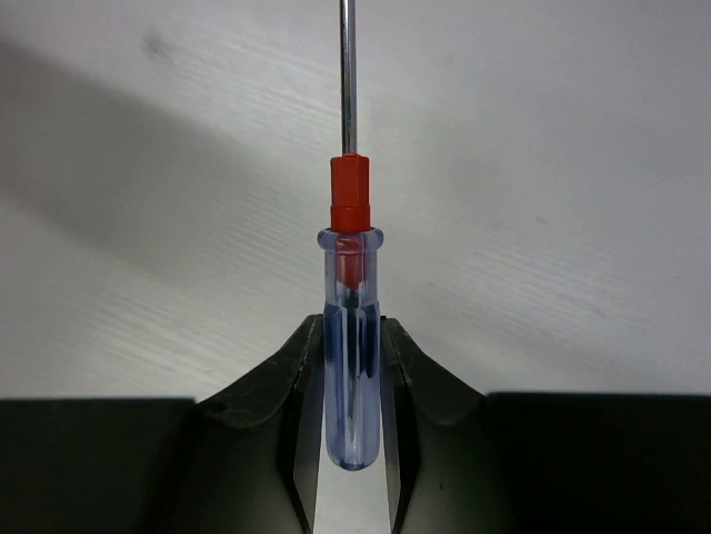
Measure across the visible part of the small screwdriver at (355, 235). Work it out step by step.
Physical size ≈ 2.1 cm
Opposite edges: (318, 235), (382, 235)
Size in pixels = 382 - 318 = 64 px
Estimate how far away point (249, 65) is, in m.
0.19
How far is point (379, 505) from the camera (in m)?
0.21
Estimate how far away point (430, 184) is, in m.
0.19
